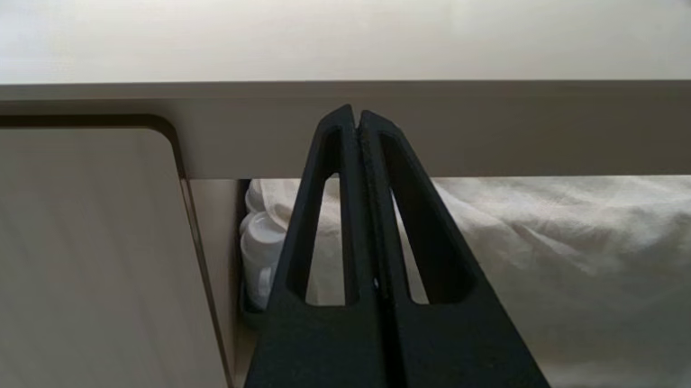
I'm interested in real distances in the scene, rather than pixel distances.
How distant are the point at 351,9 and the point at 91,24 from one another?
0.676ft

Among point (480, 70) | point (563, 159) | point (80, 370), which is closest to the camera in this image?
point (480, 70)

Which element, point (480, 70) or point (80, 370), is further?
point (80, 370)

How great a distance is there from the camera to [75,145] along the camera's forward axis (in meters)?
0.419

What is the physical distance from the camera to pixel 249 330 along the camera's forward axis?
0.795m

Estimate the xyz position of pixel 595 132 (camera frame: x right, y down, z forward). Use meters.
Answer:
(0.184, -0.046, 0.444)

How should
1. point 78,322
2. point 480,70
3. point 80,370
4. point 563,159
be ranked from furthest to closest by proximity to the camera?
point 80,370
point 78,322
point 563,159
point 480,70

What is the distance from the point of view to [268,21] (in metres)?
0.450

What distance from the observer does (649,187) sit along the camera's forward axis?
2.513 ft

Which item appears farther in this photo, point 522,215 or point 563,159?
point 522,215

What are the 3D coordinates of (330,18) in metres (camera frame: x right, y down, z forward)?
(-0.013, -0.139, 0.454)

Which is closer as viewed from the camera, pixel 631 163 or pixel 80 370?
pixel 631 163

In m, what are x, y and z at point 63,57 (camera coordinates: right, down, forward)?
(-0.204, -0.099, 0.405)

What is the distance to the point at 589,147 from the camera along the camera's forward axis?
0.455 meters

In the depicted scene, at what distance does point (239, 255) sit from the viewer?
2.495 ft

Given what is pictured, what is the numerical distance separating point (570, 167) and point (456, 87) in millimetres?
131

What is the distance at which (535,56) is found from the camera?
16.76 inches

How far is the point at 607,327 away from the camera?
0.788 meters

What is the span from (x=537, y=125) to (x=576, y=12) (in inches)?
4.36

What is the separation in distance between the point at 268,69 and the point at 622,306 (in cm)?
59.4

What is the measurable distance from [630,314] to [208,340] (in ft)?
1.736

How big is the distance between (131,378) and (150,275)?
0.224 m

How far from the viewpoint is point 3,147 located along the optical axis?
0.416 meters
